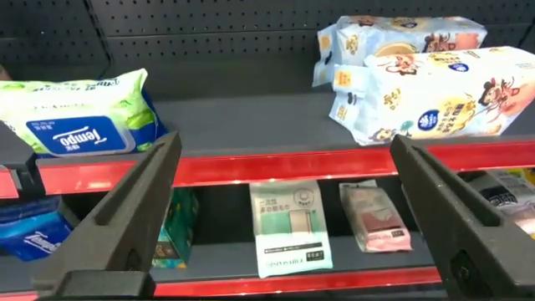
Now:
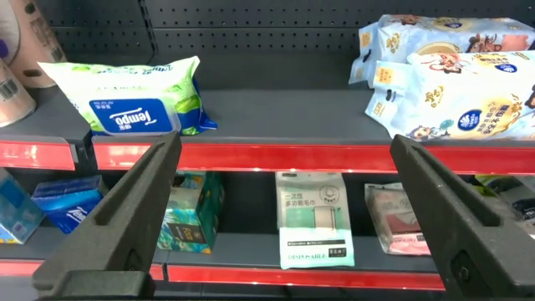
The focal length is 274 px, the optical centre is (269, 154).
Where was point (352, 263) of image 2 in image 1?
[330, 265]
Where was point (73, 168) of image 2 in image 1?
[16, 195]
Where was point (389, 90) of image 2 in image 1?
[349, 93]
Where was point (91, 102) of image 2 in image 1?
[29, 123]
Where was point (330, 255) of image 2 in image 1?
[308, 259]
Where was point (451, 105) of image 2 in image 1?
[410, 107]
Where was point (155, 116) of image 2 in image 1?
[104, 134]
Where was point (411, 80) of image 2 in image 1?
[369, 83]
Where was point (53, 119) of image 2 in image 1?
out of view
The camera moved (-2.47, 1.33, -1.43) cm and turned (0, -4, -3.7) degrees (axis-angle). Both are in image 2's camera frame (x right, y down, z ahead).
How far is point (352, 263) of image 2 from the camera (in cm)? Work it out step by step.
Same point in image 1: (330, 265)
Lens distortion: small
Corrected for the turn = (330, 265) rotated by (0, 4, 3.7) degrees = (343, 271)
Parallax in x = 343 - 352 = -9 px, too small to triangulate
Depth: about 62.4 cm
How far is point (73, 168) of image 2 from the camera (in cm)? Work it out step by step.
Same point in image 1: (16, 195)
Lens distortion: small
Corrected for the turn = (16, 195) rotated by (0, 4, 3.7) degrees = (47, 178)
Parallax in x = 47 - 73 = -26 px
Pixels from centre = 47 - 269 = -222 px
Depth = (focal length * move right - pixels from centre * move ahead) / parallax = (274 * (-2.47) - (-222) * (-1.43)) / (-26) = (-676.78 - 317.46) / (-26) = -994.24 / (-26) = 38.2 cm
